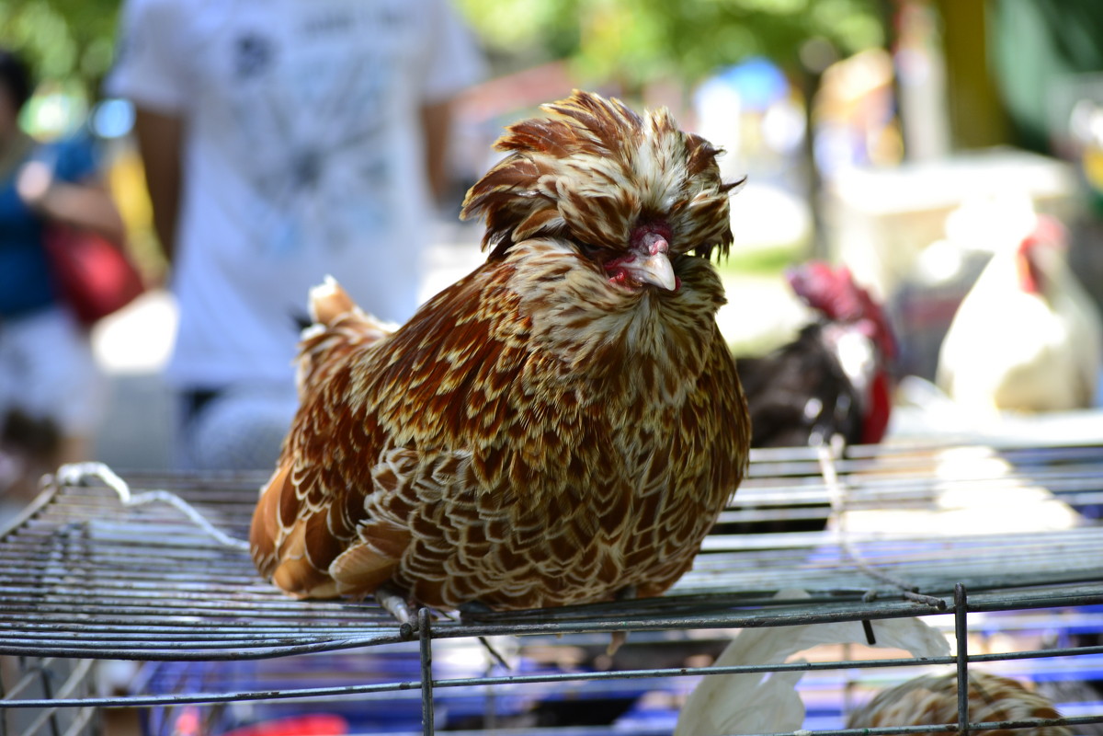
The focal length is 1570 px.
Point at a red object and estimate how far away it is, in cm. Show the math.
Position in the image: (90, 272)
Opposite edges: (49, 227), (122, 307)
Size in pixels = √((122 − 49)² + (307 − 227)²) = 108 px
True size ≈ 20.0 cm
Depth = focal length × true size ÷ size in pixels = 1570 × 20.0 ÷ 108 = 290.7 cm
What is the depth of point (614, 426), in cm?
124.8
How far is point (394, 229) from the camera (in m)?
2.315
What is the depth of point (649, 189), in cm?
119.6
